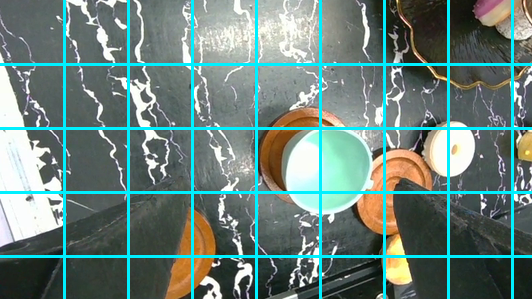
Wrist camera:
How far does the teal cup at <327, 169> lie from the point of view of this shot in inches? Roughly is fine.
15
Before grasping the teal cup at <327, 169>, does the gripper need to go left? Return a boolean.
False
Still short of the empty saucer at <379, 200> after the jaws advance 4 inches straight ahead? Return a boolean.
True
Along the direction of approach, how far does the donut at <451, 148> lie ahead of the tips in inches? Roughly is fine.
7
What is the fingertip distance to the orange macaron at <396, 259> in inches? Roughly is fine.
13
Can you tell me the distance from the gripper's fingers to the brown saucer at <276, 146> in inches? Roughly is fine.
8
